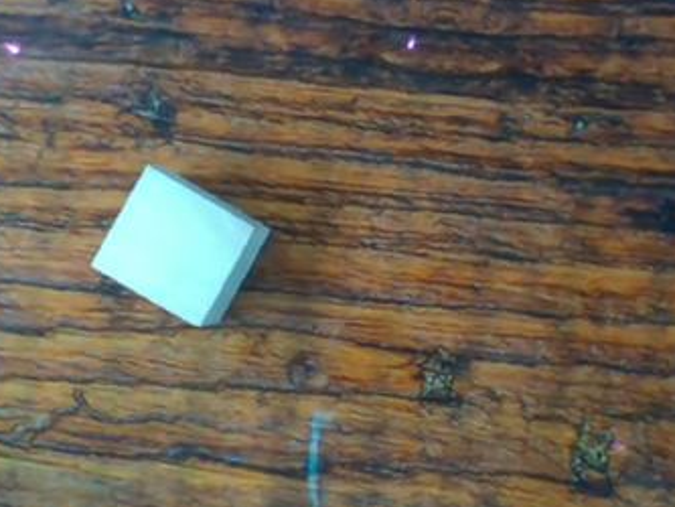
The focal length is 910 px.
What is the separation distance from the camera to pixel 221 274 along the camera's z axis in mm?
371

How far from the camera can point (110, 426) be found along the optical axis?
16.39 inches

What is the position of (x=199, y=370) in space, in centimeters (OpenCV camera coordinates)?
(-6.2, 5.3, 41.6)

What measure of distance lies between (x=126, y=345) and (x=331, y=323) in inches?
3.67

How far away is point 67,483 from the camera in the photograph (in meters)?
0.416

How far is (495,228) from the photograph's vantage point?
41.2cm

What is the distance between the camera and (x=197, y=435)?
1.361ft

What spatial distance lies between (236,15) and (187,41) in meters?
0.025

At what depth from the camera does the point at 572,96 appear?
1.356 ft

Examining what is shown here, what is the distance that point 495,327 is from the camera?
41.1 cm

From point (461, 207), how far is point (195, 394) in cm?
14.7

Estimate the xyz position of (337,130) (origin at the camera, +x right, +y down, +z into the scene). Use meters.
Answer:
(0.000, -0.056, 0.417)

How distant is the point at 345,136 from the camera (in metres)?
0.417

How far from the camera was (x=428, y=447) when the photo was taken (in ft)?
1.346

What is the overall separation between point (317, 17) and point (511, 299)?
0.510 feet

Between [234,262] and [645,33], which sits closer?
[234,262]

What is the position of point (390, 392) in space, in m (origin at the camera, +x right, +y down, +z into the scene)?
(0.024, 0.063, 0.412)

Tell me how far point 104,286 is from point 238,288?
0.203 feet

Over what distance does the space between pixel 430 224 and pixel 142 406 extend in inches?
6.08

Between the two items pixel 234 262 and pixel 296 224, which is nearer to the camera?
pixel 234 262
